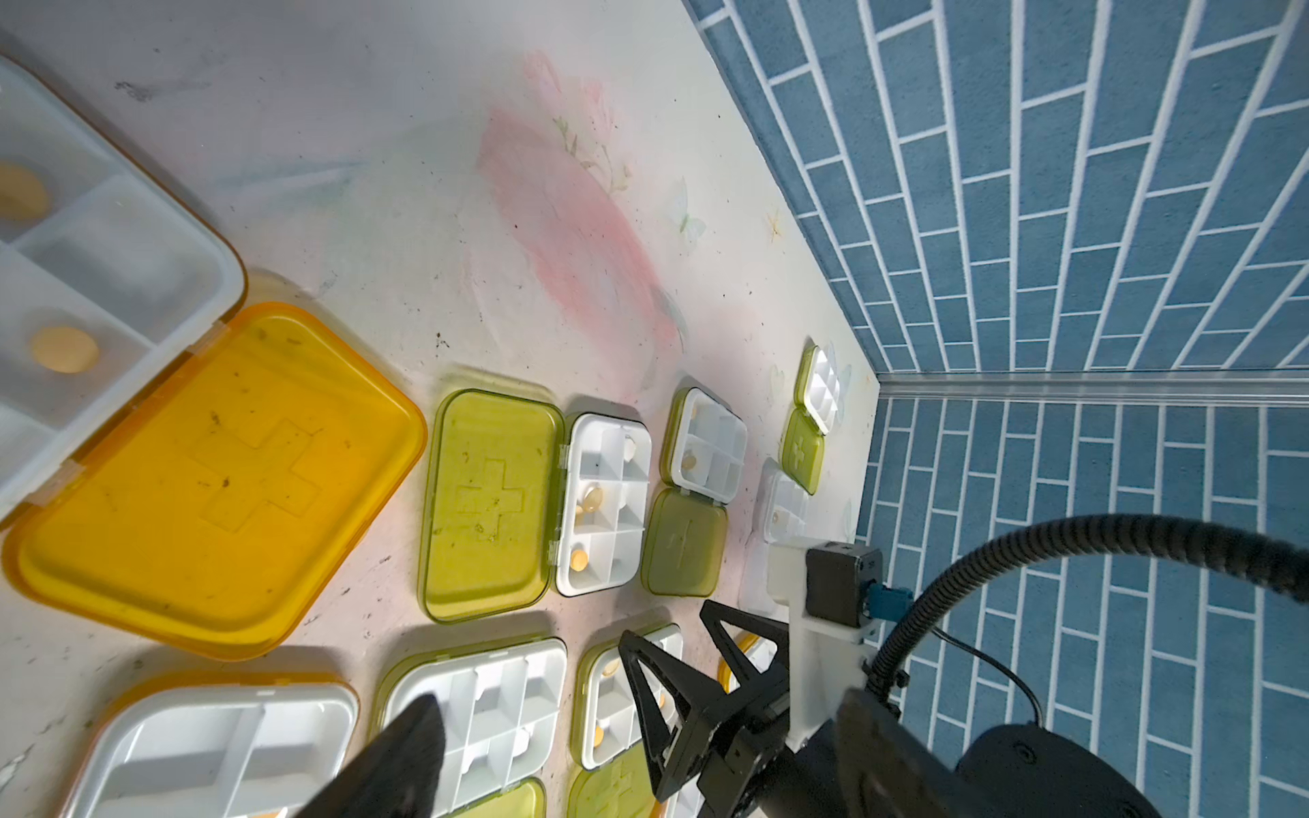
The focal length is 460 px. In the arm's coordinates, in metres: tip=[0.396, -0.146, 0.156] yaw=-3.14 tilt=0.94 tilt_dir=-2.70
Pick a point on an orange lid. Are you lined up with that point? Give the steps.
Orange lid: at (212, 481)
Where the gripper would land, going straight down: (365, 548)
Gap right in the image ≈ -0.042 m
Gap up in the image ≈ 0.033 m
Image right, in the arm's axes = (cos(yaw), sin(yaw)) = (cos(-3.14), sin(-3.14)) = (-1.000, -0.002)
Image up, in the arm's axes = (-sin(yaw), cos(yaw)) = (0.002, -1.000)
Move = gap right × image right + gap up × image up = -0.042 × (-1.000, -0.002) + 0.033 × (0.002, -1.000) = (0.042, -0.033) m
Goal = tip + move = (0.396, -0.146) + (0.042, -0.033) = (0.438, -0.179) m
Length of the move = √(0.042² + (-0.033)²) = 0.053 m
Lined up (within 0.02 m)? 0.053 ≥ 0.02, so no
